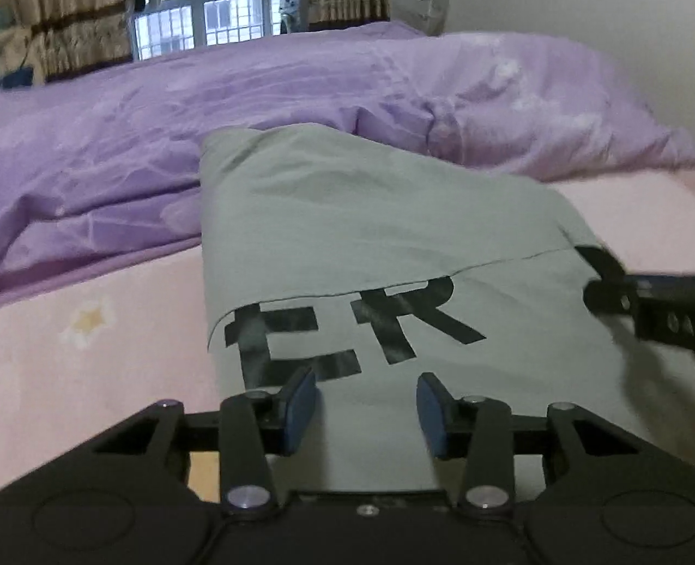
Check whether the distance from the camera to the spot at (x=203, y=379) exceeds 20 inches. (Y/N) N.
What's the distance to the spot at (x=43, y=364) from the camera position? About 8.1 inches.
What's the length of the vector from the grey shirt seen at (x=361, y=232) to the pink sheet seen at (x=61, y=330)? About 8.9 inches.
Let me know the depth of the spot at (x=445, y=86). About 16.5 inches.
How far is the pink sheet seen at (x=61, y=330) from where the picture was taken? About 9.2 inches.
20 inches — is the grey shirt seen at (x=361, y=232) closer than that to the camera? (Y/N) Y.
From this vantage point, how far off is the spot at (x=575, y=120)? About 15.0 inches.
